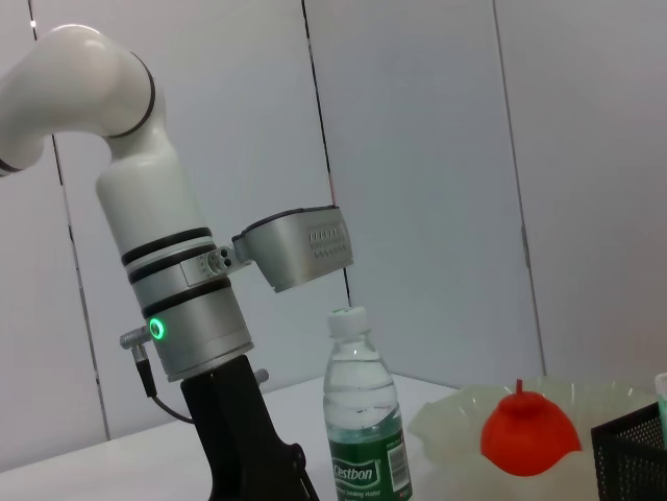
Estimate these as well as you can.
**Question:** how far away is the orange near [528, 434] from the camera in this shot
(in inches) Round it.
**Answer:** 21 inches

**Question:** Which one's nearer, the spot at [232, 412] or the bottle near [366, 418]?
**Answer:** the spot at [232, 412]

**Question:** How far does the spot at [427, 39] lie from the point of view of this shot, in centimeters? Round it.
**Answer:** 79 centimeters

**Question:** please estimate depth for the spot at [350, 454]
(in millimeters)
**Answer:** 480 millimeters

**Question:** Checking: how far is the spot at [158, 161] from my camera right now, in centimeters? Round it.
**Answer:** 42 centimeters

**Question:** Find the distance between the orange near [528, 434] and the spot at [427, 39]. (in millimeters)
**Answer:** 493 millimeters

